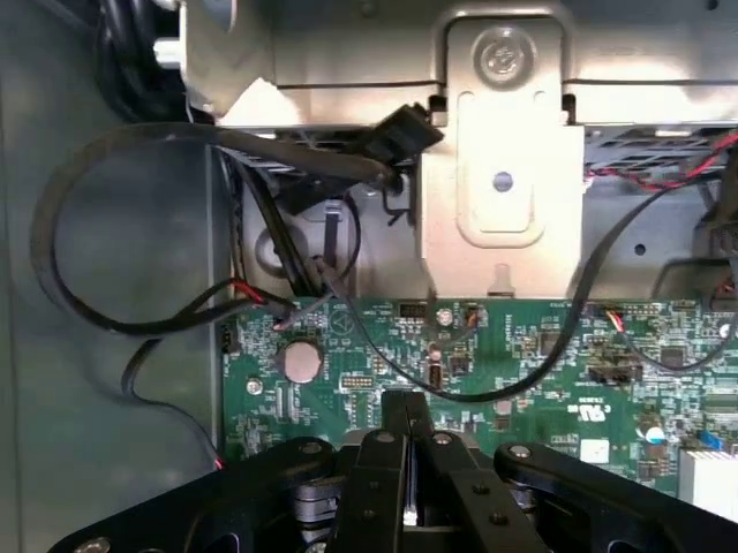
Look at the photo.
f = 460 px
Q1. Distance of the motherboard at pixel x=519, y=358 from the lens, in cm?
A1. About 22.3 centimeters from the camera.

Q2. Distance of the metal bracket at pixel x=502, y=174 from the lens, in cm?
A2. About 13.8 centimeters from the camera.

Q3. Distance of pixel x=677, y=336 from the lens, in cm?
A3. About 21.9 centimeters from the camera.

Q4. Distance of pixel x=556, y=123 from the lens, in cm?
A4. About 13.7 centimeters from the camera.

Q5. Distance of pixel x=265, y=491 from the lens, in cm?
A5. About 9.0 centimeters from the camera.

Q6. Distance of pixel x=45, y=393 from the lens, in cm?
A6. About 16.0 centimeters from the camera.

